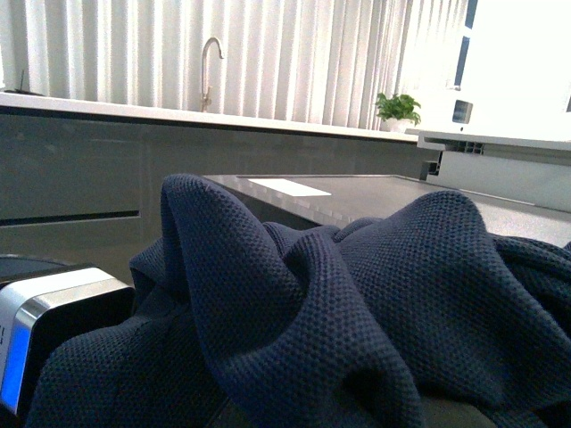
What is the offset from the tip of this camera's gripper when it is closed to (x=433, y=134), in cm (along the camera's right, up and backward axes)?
(33.2, 21.7, -71.8)

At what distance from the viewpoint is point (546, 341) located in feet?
0.200

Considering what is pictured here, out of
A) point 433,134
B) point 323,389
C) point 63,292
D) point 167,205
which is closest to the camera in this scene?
point 323,389

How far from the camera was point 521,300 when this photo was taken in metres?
0.061

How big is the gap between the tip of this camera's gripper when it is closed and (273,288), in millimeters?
38

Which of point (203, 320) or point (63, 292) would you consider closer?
point (203, 320)

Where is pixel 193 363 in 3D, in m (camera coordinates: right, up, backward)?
(-0.020, -0.031, -0.075)

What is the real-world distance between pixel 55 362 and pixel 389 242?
78 mm

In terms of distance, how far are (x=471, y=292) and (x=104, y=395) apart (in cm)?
7.7

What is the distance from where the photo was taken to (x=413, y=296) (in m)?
0.064

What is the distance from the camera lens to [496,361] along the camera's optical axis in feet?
0.209

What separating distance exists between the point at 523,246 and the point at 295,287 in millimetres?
45

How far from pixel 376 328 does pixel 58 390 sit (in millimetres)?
70

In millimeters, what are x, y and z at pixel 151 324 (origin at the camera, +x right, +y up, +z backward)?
(-30, -24, -80)

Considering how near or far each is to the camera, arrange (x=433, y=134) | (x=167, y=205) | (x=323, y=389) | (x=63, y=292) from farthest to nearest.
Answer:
(x=433, y=134) > (x=63, y=292) > (x=167, y=205) > (x=323, y=389)

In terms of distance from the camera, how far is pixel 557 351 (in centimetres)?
6.1

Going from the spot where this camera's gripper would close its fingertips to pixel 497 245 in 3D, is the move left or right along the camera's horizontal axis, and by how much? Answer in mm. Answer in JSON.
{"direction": "right", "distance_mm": 33}

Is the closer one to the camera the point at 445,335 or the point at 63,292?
the point at 445,335

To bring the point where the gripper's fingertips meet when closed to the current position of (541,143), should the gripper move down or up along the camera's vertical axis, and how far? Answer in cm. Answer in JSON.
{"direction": "up", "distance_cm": 16.4}

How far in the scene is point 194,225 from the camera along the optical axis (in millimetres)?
70

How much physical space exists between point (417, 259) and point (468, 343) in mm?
17

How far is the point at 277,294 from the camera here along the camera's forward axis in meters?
0.065

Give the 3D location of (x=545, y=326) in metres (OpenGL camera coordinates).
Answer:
(0.045, -0.019, -0.061)

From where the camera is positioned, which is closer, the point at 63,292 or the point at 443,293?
the point at 443,293

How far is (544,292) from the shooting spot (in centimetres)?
6.7

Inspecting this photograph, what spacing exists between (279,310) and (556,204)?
30.21 inches

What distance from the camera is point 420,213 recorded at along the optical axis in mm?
73
